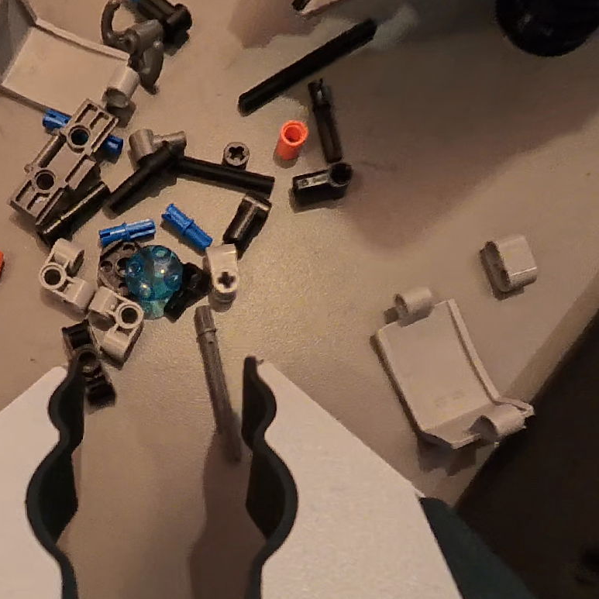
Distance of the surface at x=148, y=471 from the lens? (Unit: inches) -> 6.3 in
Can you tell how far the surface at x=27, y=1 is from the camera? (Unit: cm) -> 19.8 cm
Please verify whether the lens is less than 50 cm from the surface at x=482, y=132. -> Yep
